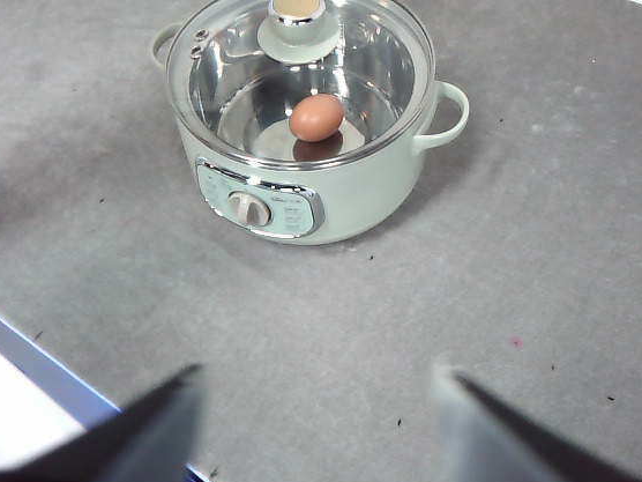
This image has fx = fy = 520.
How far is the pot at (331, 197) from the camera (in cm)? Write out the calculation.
Real span ≈ 23.2 cm
Edge pixels: (186, 152), (435, 65)
Span in the image = √((435 − 186)² + (152 − 65)²) = 264 px
Distance = focal length × real span ÷ span in the image = 520 × 23.2 ÷ 264 = 45.7 cm
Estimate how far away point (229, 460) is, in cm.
44.1
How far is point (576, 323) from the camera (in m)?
0.488
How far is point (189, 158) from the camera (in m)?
0.481
